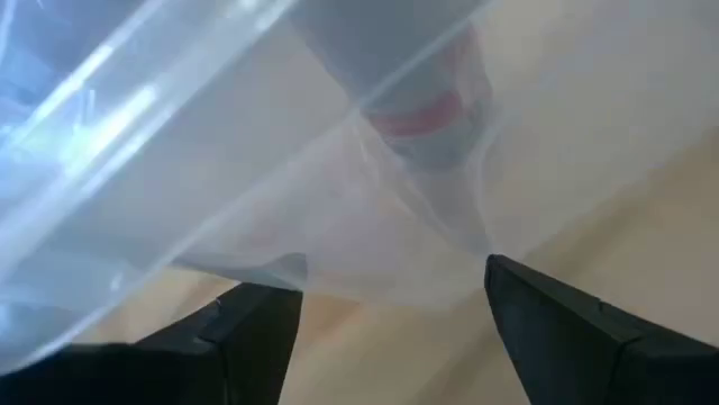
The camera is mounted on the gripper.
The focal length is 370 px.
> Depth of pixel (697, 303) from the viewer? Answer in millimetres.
120 mm or so.
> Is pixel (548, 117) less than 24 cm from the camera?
yep
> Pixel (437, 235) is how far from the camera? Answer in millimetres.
The depth is 172 mm.
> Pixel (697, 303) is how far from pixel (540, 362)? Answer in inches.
Somewhere around 3.3 in.
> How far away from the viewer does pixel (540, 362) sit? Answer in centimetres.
About 7.9 cm from the camera.
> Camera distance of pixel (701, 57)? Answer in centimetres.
14.7 cm, roughly.
